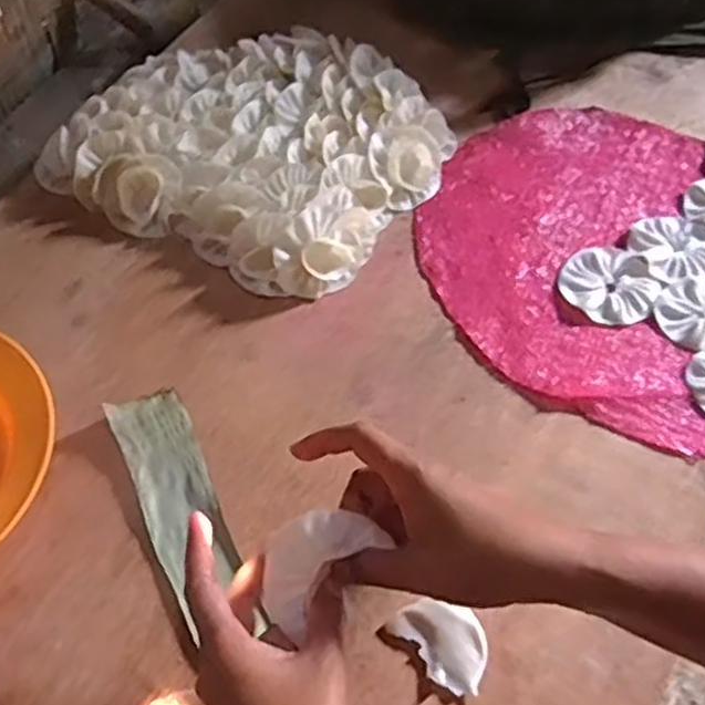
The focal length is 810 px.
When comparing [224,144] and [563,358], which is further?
[224,144]

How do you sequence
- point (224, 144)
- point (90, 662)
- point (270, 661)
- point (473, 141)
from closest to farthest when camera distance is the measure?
point (270, 661) → point (90, 662) → point (224, 144) → point (473, 141)

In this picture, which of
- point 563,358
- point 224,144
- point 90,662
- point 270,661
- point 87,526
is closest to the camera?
point 270,661

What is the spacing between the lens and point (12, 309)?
64.9cm

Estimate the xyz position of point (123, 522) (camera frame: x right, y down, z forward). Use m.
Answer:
(-0.161, 0.120, 0.554)

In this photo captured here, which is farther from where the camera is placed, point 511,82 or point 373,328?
point 511,82

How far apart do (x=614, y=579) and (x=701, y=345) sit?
330mm

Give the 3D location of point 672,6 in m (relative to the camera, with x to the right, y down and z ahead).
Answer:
(0.315, -0.345, 0.858)

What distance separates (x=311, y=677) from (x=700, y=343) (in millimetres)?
435

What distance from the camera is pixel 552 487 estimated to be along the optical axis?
0.588 m

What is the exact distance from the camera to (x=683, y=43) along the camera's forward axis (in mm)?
874

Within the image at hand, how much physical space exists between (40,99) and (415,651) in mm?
758

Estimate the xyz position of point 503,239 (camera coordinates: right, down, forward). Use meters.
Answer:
(0.127, -0.097, 0.721)

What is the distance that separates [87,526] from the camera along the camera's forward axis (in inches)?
21.73

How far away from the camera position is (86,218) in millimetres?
711

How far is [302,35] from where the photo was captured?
82.3 cm

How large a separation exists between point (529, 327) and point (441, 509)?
289 millimetres

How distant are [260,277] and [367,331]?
0.102m

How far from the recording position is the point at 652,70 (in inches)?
33.57

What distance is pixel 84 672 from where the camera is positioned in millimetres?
497

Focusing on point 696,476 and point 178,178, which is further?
point 178,178

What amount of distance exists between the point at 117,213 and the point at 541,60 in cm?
49.6

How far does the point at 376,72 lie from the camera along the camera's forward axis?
2.668 feet
